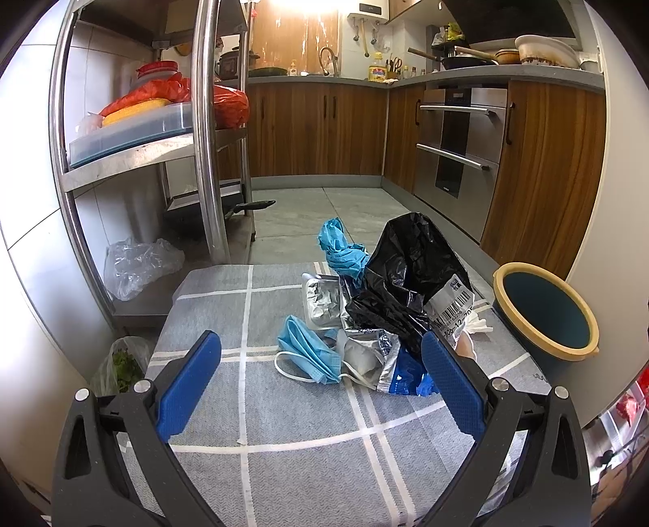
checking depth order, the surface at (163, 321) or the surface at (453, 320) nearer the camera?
surface at (453, 320)

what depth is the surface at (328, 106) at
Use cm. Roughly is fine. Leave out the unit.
138

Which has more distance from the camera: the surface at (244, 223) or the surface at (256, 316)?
surface at (244, 223)

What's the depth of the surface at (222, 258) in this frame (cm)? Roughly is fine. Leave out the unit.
43

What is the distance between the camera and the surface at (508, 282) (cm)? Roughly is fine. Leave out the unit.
40

